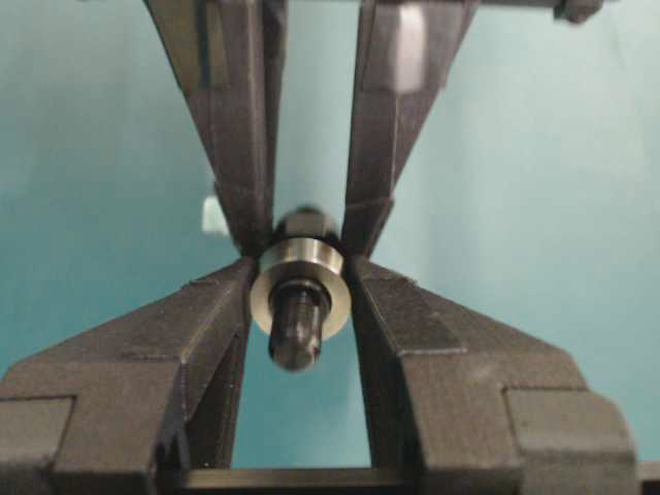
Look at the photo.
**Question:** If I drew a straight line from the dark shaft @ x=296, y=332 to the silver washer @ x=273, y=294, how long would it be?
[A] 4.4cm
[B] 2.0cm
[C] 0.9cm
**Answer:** B

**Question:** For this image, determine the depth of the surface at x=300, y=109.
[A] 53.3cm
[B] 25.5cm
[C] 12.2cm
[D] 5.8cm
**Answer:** B

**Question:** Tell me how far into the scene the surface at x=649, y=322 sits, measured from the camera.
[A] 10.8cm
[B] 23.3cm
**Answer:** B

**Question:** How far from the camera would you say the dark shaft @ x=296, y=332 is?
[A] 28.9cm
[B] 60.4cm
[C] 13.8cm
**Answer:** C

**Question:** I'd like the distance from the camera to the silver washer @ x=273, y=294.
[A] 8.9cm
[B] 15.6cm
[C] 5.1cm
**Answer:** B

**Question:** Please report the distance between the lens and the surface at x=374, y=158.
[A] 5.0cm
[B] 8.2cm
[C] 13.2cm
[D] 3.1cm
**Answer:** C

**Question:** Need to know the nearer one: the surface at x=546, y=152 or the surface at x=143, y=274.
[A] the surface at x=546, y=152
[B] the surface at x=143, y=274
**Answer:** B

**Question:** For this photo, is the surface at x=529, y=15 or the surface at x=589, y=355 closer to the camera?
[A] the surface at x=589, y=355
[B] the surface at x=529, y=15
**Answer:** A

